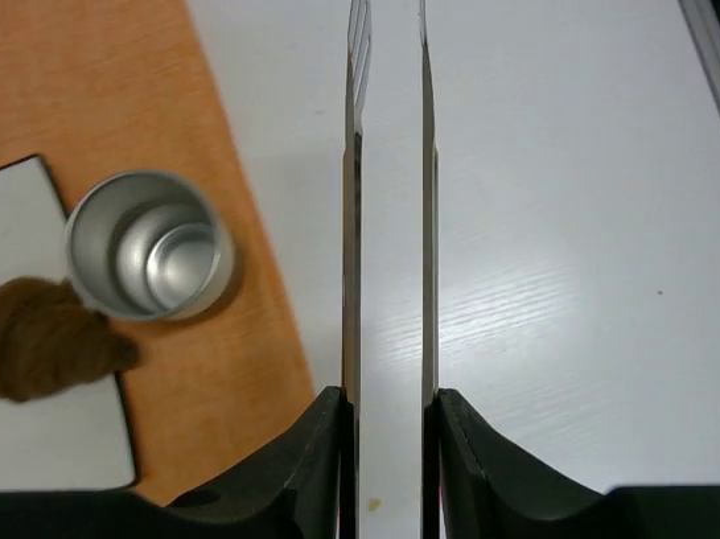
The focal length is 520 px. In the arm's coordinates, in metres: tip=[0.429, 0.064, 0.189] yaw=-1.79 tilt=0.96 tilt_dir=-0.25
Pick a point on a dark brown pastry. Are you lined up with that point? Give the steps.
Dark brown pastry: pixel (36, 344)
Spot straight below the gripper: (380, 387)
Error right in the picture: about -0.185 m
Error up in the picture: about 0.025 m
Picture right, in the arm's axes = (cos(yaw), sin(yaw)) = (cos(-1.79), sin(-1.79)) = (-0.217, -0.976)
Picture up, in the arm's axes = (-sin(yaw), cos(yaw)) = (0.976, -0.217)
Move = error right * picture right + error up * picture up = -0.185 * (-0.217, -0.976) + 0.025 * (0.976, -0.217) = (0.065, 0.175) m
Target = tip + move = (0.429, 0.064) + (0.065, 0.175) = (0.494, 0.239) m
Length of the move = sqrt(0.065^2 + 0.175^2) = 0.187 m
Lined up (within 0.02 m)? 0.187 >= 0.02, so no
